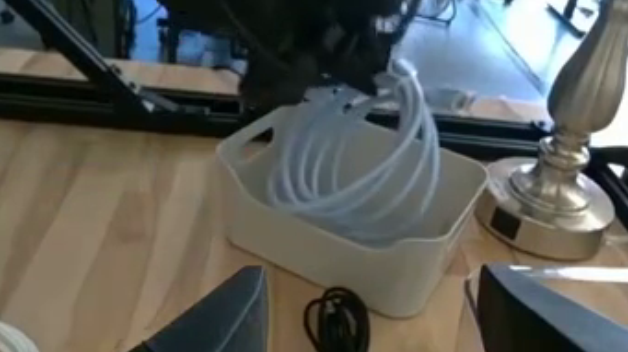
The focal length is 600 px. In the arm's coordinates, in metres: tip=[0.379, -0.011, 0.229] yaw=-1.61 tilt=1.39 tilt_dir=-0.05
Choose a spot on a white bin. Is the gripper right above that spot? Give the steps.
White bin: pixel (345, 246)
Spot straight below the gripper: below the image
Error right in the image ≈ 0.012 m
Error up in the image ≈ 0.272 m
Image right, in the arm's axes = (cos(yaw), sin(yaw)) = (cos(-1.61), sin(-1.61)) = (-0.039, -0.999)
Image up, in the arm's axes = (-sin(yaw), cos(yaw)) = (0.999, -0.039)
Move = error right × image right + error up × image up = 0.012 × (-0.039, -0.999) + 0.272 × (0.999, -0.039) = (0.271, -0.023) m
New position = tip + move = (0.379, -0.011) + (0.271, -0.023) = (0.650, -0.034) m
Distance to move = √(0.271² + (-0.023)²) = 0.272 m
Lined up (within 0.02 m)? 0.272 ≥ 0.02, so no
